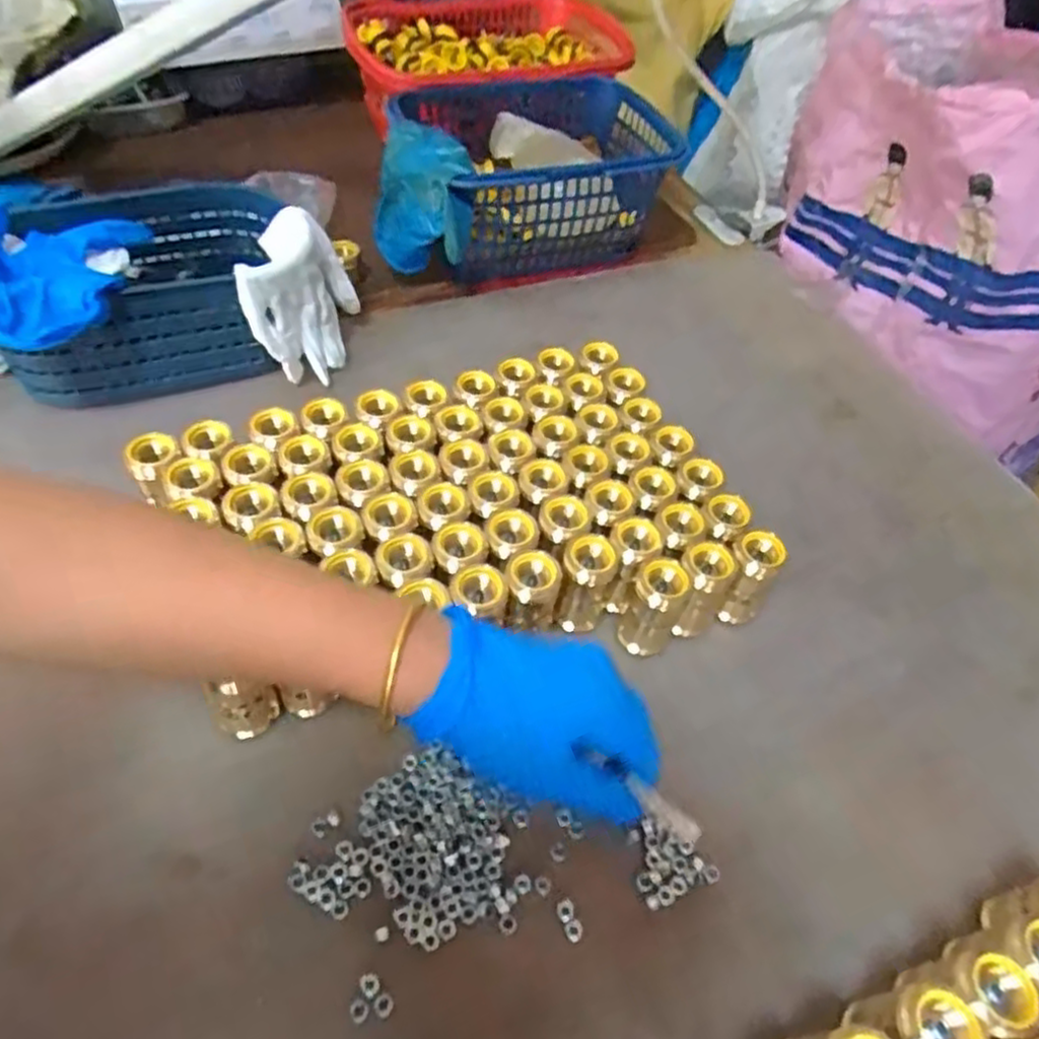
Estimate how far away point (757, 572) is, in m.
0.436
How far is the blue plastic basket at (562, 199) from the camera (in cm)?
70.1
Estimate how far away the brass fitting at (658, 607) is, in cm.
43.5
